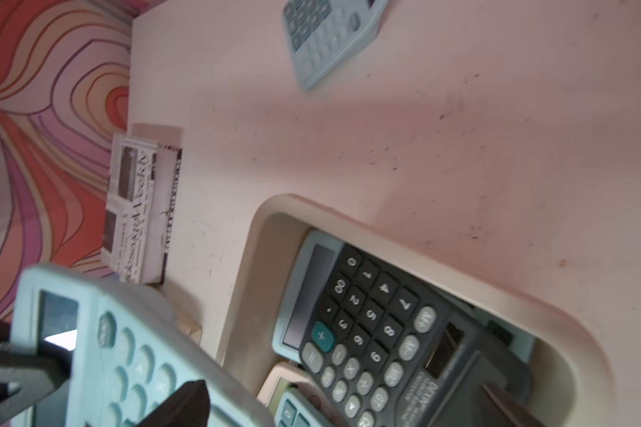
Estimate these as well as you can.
Operator: Suppose the photo is turned upside down. Does the black calculator located at (372, 328) end up nearer the bottom than the grey-blue calculator located at (331, 38)?
1. no
2. yes
Robot: 1
Operator: Dragging both straight at the camera, does the black calculator located at (372, 328) reach it after the grey-blue calculator located at (331, 38)?
1. no
2. yes
Robot: 1
Operator: Working up from the photo's lower edge, would the light blue calculator located at (128, 371) be met later than the grey-blue calculator located at (331, 38)?
1. no
2. yes
Robot: 1
Operator: Which way should the cream storage box located at (566, 337) be pushed to move it toward the nearest side edge of the photo, left or right?
1. left
2. right
Robot: 2
Operator: If the grey-blue calculator located at (331, 38) and the black calculator located at (372, 328) swapped places, would the grey-blue calculator located at (331, 38) end up closer to the camera than it is now?
1. no
2. yes
Robot: 2
Operator: To centre the light blue calculator located at (128, 371) in the next shot, should the wrist yaw right or left?
1. left
2. right
Robot: 1
